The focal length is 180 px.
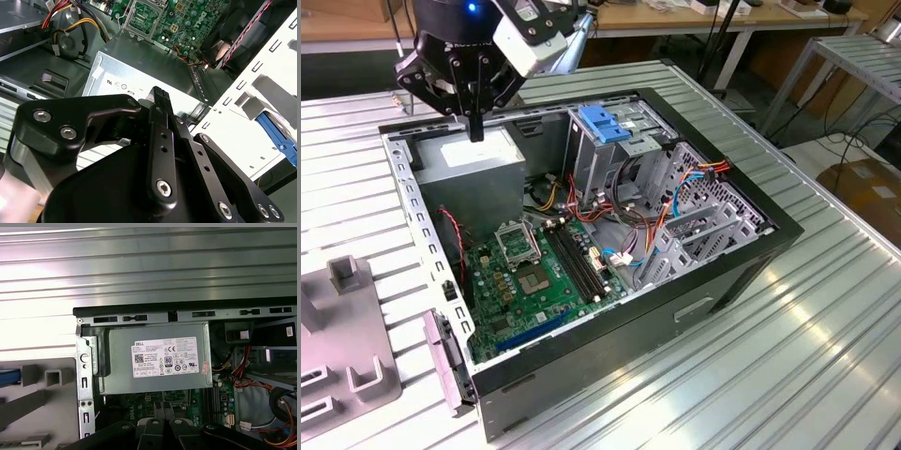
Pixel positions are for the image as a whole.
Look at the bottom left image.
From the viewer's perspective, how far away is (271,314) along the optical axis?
0.699 feet

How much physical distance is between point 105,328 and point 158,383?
0.294 feet

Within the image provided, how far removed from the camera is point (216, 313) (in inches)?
8.28

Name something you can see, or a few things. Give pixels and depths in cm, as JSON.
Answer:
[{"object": "blue strip", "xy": [9, 376], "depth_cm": 30.0}]

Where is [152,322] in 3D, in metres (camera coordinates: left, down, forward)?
(-0.005, -0.021, 0.209)

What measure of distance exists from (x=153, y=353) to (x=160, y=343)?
1.4 cm

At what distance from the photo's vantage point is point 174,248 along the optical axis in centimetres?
38.2

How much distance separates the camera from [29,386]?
359 mm

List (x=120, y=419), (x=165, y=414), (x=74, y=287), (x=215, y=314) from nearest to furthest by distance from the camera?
(x=165, y=414) → (x=215, y=314) → (x=120, y=419) → (x=74, y=287)

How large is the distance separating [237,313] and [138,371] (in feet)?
0.44

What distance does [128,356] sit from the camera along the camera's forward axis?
0.707ft

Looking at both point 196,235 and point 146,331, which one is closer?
point 146,331

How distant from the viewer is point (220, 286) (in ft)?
1.25

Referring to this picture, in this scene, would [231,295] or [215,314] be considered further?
[231,295]

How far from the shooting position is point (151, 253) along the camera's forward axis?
381 millimetres

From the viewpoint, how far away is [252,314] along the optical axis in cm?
21.2

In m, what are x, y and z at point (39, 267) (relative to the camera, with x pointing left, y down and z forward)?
(0.226, -0.152, 0.376)

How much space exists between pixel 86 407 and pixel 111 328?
0.09 m
